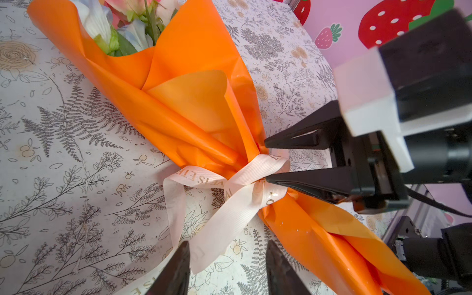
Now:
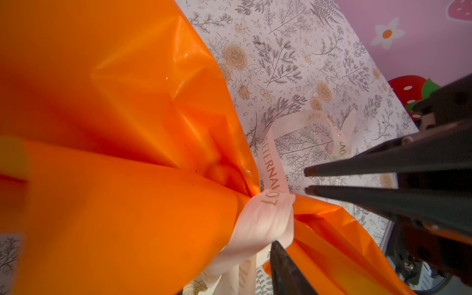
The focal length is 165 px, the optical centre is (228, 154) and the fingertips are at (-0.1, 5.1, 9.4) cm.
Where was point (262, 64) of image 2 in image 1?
[278, 101]
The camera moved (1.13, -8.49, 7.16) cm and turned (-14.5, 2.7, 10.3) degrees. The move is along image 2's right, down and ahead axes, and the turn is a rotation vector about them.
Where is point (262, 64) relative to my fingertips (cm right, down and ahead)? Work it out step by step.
Same point in image 1: (278, 101)
Lens distortion: small
Without the rotation = (278, 101) rotated by (14.5, -2.7, -10.3) degrees = (260, 42)
Shift in y = 42 − 64 = -22 px
Pixels from centre = 42 − 154 = -112 px
Depth = (focal length × move down − pixels from centre × move ahead) / shift = (165 × (-8.49) − (-112) × 7.16) / (-22) = (-1400.85 − (-801.92)) / (-22) = -598.93 / (-22) = 27.2 cm
Right of the camera ≈ 5.5 cm
Down from the camera ≈ -13.9 cm
Offset = (right, down, depth) − fingertips = (5.5, -13.9, 27.2) − (-0.1, 5.1, 9.4) = (5.6, -19.0, 17.8) cm
Would closing now pinch that exact spot? no
